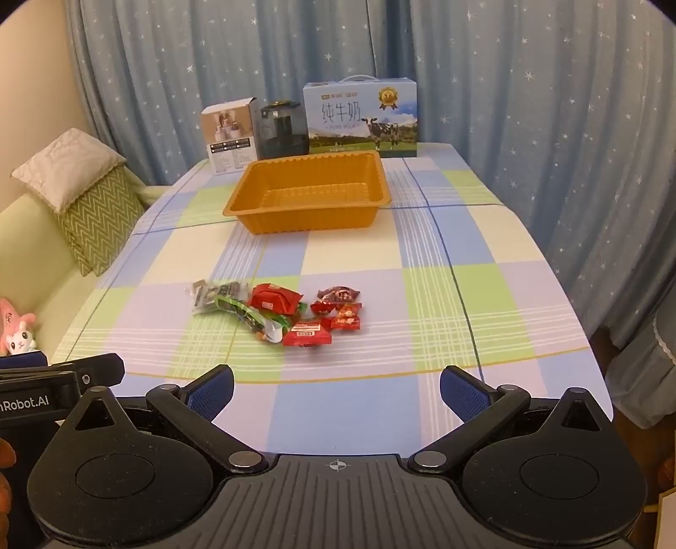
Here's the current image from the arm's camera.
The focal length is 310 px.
Let me check the distance from the surface at (470, 207) to the surface at (325, 274). [cm] -> 32.8cm
From the camera, how far is the surface at (376, 464)? [cm] -> 5.5cm
Is the surface at (327, 368) more distant from the camera than 75cm? Write 1 for yes and 0 for no. -> 0
Is it the surface at (186, 137) or the surface at (214, 232) that's farther from the camera? -> The surface at (186, 137)
If I'm looking through this camera, how far away is the surface at (470, 207)? [cm] -> 56.5cm
Please report the distance between the lens and the surface at (323, 181). [cm] -> 64.3cm
Camera distance of the surface at (325, 274)? [cm] -> 45.9cm
